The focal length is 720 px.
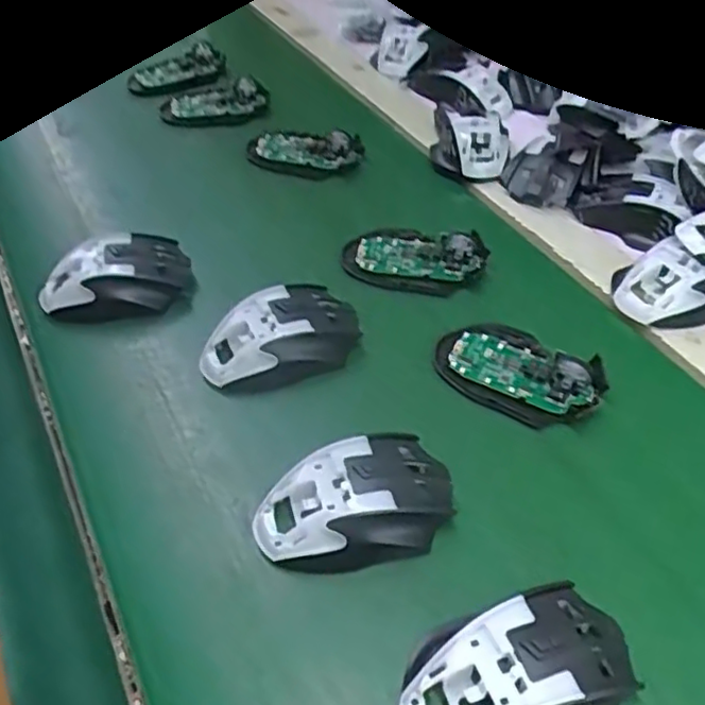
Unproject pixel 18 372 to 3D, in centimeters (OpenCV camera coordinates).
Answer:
(-24.7, 1.5, 53.2)

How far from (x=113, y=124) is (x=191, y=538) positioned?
0.515m

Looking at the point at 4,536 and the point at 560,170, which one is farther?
the point at 560,170

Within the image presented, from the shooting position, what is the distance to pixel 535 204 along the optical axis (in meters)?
0.635

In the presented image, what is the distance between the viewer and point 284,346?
49.7cm

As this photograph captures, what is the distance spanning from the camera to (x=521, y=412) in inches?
18.72

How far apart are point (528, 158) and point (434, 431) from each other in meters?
0.311

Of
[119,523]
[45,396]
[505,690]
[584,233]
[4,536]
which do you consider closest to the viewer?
[505,690]

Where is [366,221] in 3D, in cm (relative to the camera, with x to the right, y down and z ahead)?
(1.3, -11.7, 64.0)

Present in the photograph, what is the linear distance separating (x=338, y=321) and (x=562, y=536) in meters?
0.214

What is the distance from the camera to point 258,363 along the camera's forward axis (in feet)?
1.624

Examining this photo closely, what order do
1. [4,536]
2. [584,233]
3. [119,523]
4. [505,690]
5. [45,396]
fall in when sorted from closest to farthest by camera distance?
[505,690] < [4,536] < [119,523] < [45,396] < [584,233]

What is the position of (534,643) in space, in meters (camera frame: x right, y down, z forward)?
(0.085, 0.136, 0.335)

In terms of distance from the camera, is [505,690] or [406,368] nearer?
[505,690]

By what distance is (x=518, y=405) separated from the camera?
18.86 inches

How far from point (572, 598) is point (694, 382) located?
0.652ft

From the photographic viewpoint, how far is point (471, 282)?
0.566 metres

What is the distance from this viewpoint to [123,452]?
0.469 metres

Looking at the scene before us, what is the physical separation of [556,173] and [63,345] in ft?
1.433

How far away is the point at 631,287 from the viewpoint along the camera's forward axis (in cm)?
53.9

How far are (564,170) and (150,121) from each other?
0.442 metres

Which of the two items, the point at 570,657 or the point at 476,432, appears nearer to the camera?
the point at 570,657

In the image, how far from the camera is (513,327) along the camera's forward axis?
527 millimetres
